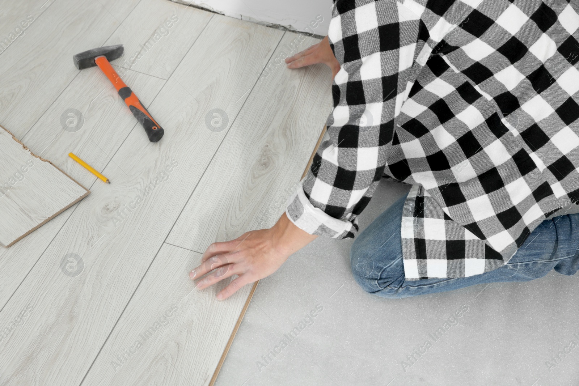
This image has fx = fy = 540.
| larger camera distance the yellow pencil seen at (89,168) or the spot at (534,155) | the yellow pencil seen at (89,168) |
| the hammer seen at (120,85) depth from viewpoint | 141.2 centimeters |
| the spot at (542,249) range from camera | 110.1 centimeters |
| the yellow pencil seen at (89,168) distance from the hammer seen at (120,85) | 25.2 centimeters |
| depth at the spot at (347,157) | 90.4 centimeters |
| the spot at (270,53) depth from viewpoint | 154.3 centimeters |
